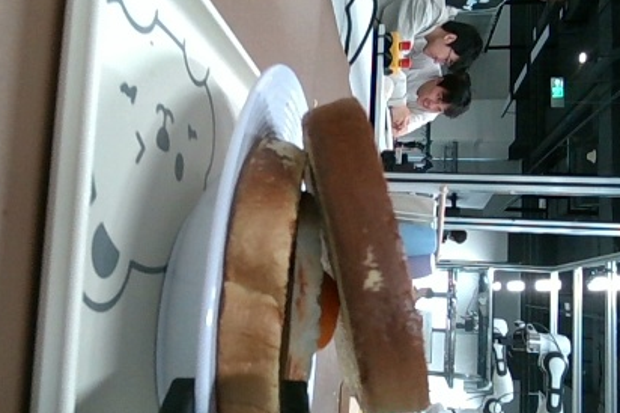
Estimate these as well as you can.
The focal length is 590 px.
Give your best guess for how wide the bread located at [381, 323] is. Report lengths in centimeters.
about 2.2 centimeters
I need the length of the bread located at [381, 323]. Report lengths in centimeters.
about 10.2 centimeters
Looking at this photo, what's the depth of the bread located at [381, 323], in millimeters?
about 174 millimeters
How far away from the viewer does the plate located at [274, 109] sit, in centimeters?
about 22.4 centimeters
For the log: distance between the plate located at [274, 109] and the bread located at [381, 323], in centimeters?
about 9.4 centimeters
